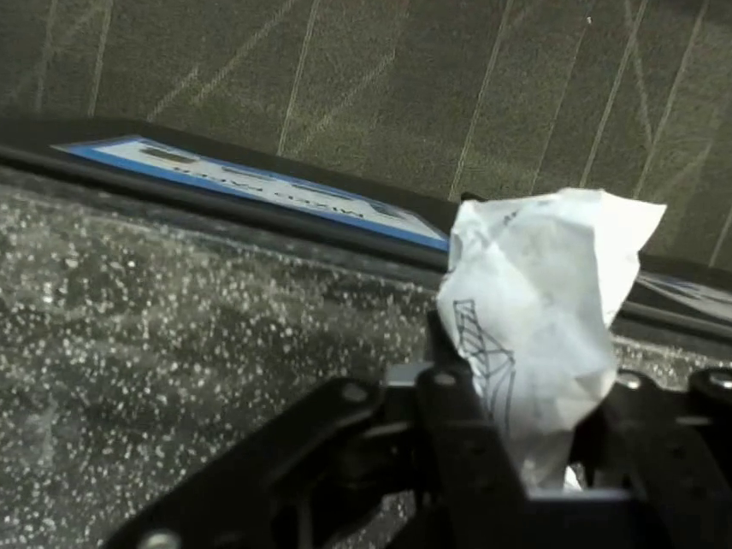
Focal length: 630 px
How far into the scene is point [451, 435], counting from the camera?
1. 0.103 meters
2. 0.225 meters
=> 1
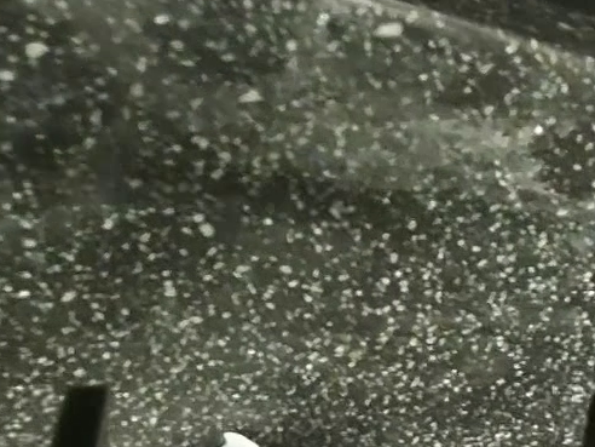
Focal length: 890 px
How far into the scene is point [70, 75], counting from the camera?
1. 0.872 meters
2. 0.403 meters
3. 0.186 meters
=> 3
